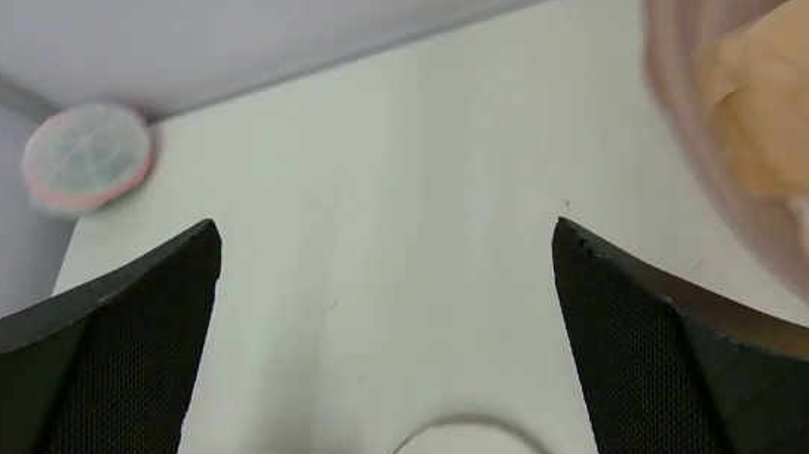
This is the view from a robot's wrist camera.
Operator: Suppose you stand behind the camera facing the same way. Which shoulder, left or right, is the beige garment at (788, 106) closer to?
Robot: right
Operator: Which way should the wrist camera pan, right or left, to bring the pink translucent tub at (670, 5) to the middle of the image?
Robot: right
